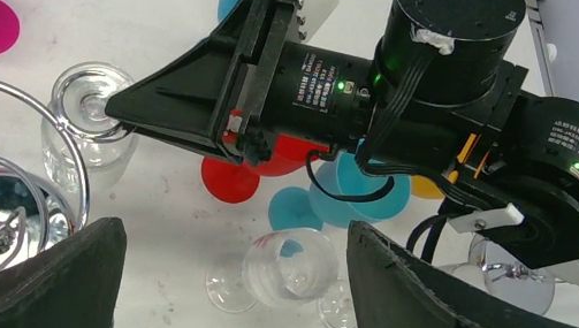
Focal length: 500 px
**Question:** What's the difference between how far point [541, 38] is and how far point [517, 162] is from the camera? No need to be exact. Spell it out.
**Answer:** seven hundred thirty-seven millimetres

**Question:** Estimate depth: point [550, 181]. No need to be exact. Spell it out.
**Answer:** two hundred fifty-four millimetres

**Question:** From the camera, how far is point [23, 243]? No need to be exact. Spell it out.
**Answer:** four hundred sixty-one millimetres

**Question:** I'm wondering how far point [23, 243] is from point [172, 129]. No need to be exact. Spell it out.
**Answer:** two hundred seventy millimetres

